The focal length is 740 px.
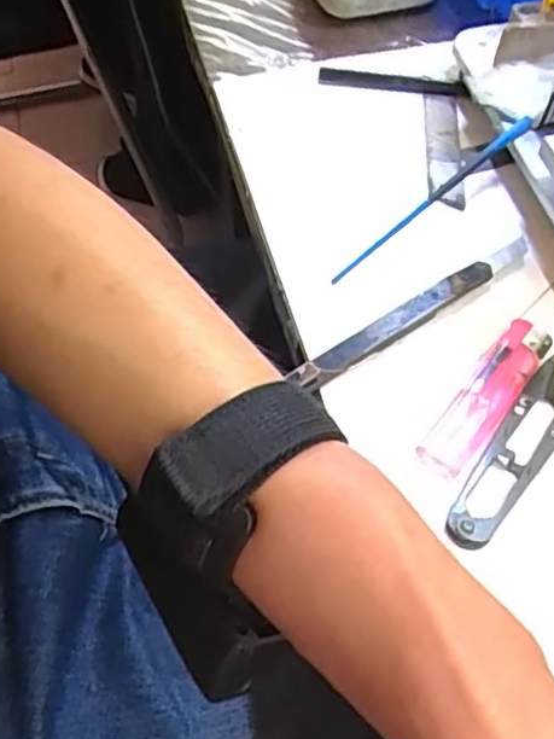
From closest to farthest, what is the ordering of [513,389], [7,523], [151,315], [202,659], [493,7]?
[151,315] → [202,659] → [513,389] → [7,523] → [493,7]

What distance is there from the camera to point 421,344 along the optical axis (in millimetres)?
331

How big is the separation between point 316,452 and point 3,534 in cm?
22.7

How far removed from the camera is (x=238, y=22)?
1.481ft

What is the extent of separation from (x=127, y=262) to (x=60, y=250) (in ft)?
0.065

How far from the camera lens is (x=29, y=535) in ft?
1.172

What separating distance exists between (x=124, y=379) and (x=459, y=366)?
0.195m

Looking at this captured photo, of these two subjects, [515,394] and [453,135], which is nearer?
[515,394]

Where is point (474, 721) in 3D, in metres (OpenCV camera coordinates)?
(0.042, 0.075, 0.157)

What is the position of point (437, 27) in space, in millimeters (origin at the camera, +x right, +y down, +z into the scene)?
(94, -200, 433)

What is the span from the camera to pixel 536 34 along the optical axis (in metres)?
0.374

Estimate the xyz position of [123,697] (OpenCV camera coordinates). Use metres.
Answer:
(-0.072, 0.155, 0.350)

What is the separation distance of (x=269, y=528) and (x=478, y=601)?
5.3cm

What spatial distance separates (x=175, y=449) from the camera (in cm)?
19.1

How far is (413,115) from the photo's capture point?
1.389ft

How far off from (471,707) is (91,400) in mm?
132

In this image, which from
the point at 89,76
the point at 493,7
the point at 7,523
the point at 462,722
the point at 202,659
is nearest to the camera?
the point at 462,722

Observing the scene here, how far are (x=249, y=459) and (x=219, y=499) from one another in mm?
12

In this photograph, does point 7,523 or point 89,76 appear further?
point 89,76

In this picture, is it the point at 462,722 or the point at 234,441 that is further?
the point at 234,441

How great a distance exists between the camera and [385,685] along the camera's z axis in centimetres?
16.8

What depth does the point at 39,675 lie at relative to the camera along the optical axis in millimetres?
329

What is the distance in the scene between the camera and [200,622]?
0.768 feet
